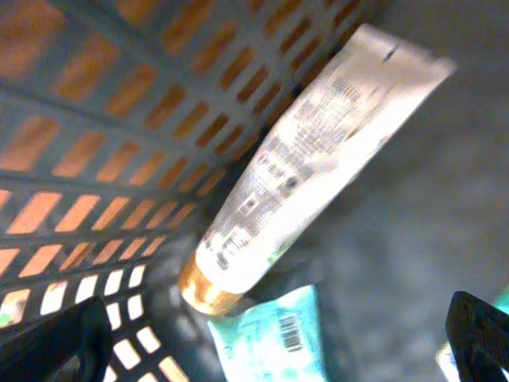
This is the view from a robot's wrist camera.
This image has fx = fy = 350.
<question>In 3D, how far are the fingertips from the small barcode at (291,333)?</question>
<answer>16.9 cm</answer>
